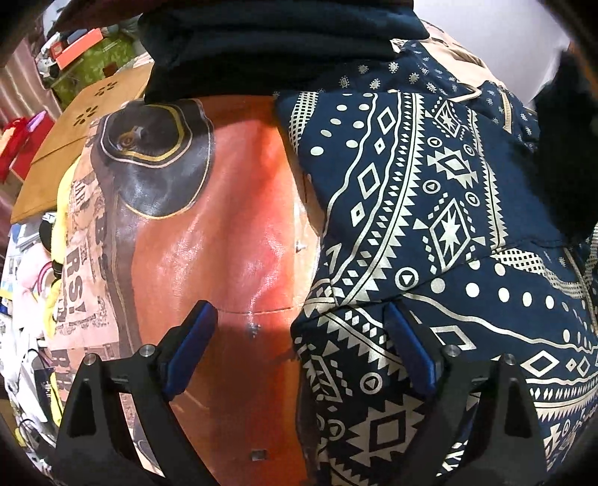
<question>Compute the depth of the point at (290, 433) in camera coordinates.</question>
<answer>90 mm</answer>
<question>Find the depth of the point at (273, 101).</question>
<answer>173 mm</answer>
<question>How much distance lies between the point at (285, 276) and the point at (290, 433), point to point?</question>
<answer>90 mm</answer>
